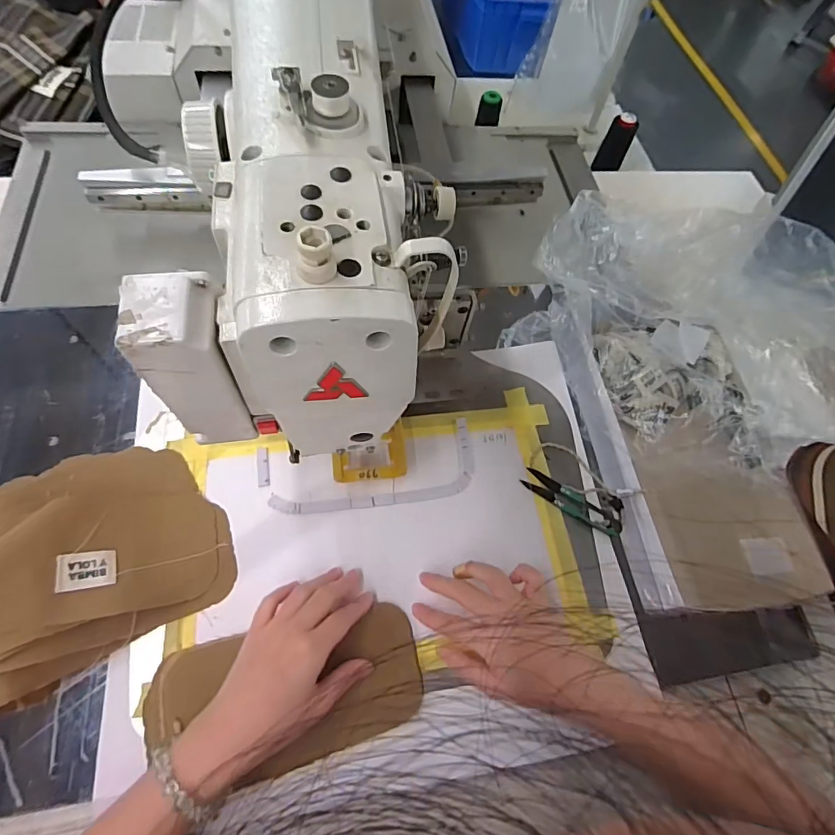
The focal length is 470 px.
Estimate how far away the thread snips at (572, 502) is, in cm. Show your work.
Edges: (520, 480), (622, 524)
Physical size ≈ 11.2 cm
Apparent size = √((622 - 520)² + (524 - 480)²) = 111 px
Depth = focal length × physical size / apparent size = 470 × 11.2 / 111 = 47.4 cm
